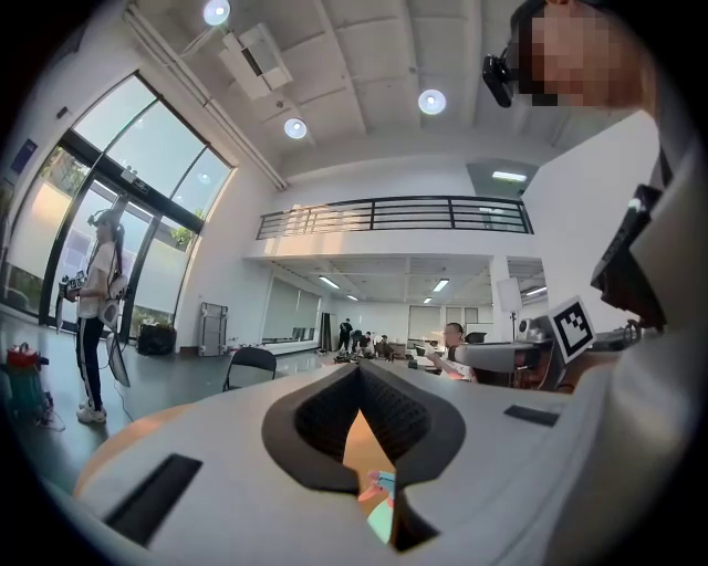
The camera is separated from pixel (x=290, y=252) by 3.159 metres.
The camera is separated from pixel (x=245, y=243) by 3.606 metres.
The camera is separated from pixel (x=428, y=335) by 6.187 metres.
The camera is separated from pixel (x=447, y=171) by 2.978 metres.
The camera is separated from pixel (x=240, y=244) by 3.486 metres.
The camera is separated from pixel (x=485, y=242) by 2.228 metres.
